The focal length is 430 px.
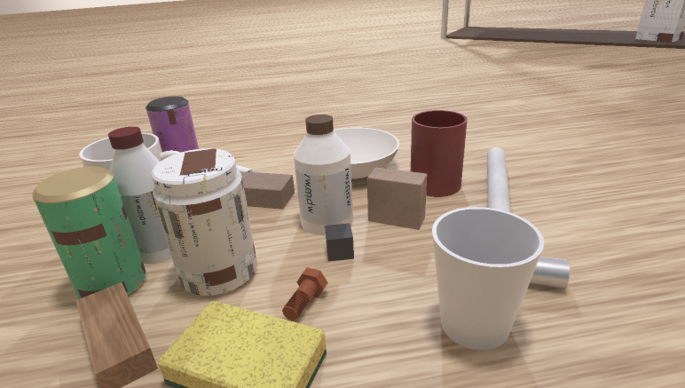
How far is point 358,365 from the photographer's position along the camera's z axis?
342 mm

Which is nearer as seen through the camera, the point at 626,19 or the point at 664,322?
the point at 664,322

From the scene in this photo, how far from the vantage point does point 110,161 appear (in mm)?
472

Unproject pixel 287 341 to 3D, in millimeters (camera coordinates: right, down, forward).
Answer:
(-43, 113, 332)

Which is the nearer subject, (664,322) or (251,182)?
(664,322)

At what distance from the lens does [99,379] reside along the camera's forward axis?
1.046 feet

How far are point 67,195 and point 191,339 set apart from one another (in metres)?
0.161

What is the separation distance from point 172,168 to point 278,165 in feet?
0.995

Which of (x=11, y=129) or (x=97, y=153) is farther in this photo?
(x=11, y=129)

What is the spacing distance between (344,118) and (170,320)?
0.564 meters

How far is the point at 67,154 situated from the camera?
2.538 feet

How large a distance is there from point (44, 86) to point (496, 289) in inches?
56.37

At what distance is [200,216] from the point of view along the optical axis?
0.371 m

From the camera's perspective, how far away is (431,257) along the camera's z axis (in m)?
0.458

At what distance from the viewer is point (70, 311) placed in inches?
16.17

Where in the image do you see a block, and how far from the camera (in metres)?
(114, 338), 0.345 metres

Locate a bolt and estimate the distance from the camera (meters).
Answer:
[305, 292], 0.391 meters

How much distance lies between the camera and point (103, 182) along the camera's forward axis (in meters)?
0.380

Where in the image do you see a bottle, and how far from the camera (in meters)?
[138, 192], 0.429 meters

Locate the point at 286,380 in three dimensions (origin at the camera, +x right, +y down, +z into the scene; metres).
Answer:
(-0.039, 0.130, 0.301)
